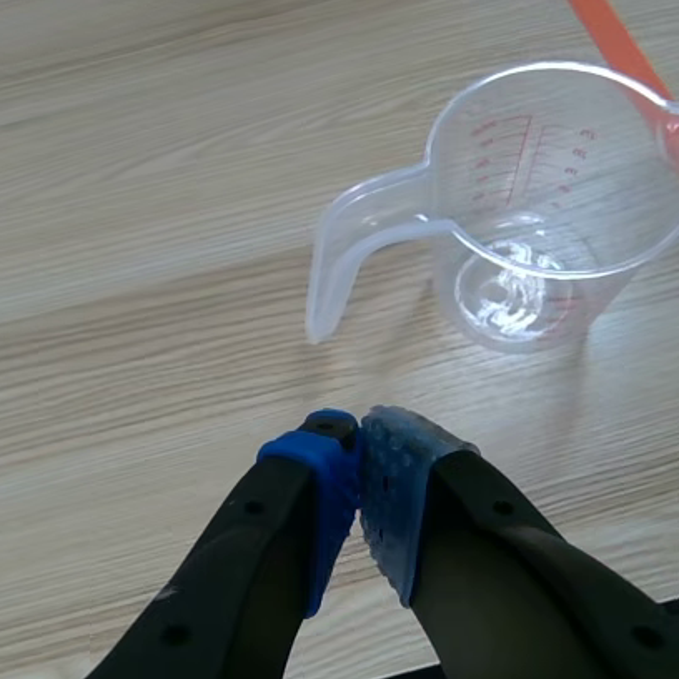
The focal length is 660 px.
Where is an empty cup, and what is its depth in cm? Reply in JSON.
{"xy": [555, 215], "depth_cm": 30.9}
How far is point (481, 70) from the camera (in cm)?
36.5
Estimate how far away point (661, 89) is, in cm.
34.7
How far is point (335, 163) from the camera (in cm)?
34.8
